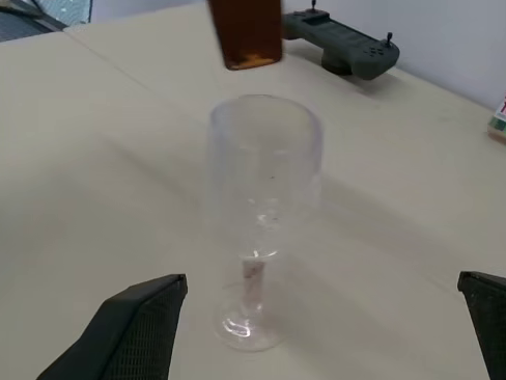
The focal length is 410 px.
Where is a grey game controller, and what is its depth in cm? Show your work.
Position in the image: (352, 53)
Edges: (327, 69), (345, 25)
Span in the image = √((345 - 327)² + (69 - 25)²) = 48 px
True span ≈ 7.4 cm
Depth = focal length · true span / span in the image = 410 · 7.4 / 48 = 63.2 cm
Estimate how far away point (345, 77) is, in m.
0.654
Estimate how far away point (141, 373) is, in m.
0.073
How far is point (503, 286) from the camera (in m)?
0.086
